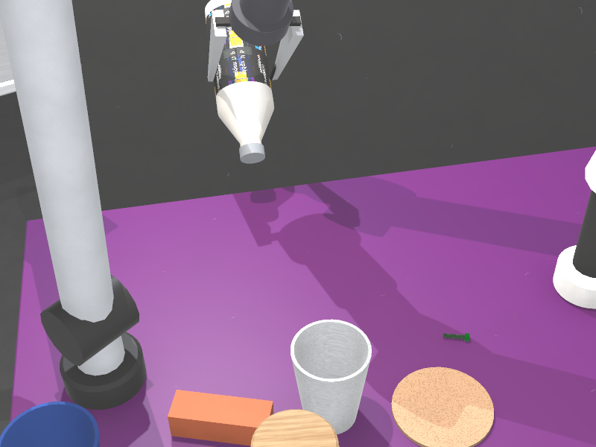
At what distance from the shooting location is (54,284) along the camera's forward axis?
95.2 centimetres

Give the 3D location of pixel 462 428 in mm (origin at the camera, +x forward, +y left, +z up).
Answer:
(791, -154, -193)

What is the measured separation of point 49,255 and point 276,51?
1.600ft

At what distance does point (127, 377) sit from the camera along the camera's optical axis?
0.807m

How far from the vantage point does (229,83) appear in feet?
3.302

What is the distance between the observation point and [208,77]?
3.334 ft

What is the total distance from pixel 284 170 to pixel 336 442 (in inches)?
32.92

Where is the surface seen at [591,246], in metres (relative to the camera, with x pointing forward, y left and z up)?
(0.873, -0.304, -0.024)

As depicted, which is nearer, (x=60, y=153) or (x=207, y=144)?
(x=60, y=153)

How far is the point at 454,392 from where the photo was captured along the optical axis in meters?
0.822

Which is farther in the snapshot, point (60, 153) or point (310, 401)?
point (310, 401)

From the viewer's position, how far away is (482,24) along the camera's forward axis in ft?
4.310

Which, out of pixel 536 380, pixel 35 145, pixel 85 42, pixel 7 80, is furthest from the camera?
pixel 7 80

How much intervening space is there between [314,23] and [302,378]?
2.219 feet

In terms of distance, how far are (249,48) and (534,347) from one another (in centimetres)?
48.1

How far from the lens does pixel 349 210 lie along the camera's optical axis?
104.1 centimetres

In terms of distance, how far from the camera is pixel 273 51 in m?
1.274

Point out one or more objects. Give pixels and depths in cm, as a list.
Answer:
- block (217, 416): 77.4 cm
- cup (331, 360): 80.3 cm
